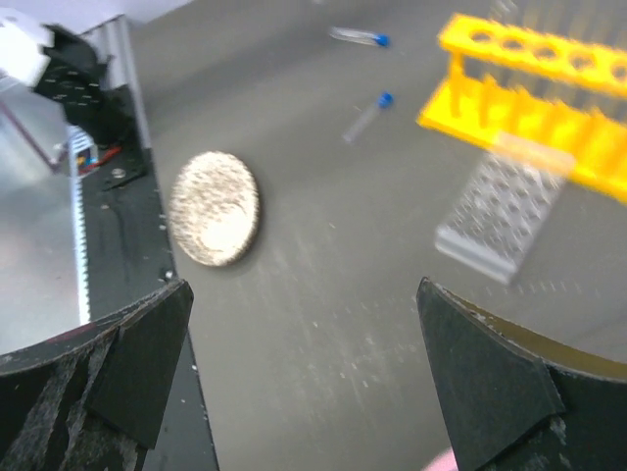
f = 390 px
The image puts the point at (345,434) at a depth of 13.6 inches.
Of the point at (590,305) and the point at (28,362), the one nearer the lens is the point at (28,362).
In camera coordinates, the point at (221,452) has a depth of 14.3 inches.
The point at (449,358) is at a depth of 4.6 inches.
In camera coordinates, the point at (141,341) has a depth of 4.2 inches.
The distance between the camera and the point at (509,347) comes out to 3.3 inches.
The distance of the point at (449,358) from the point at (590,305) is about 12.0 inches.
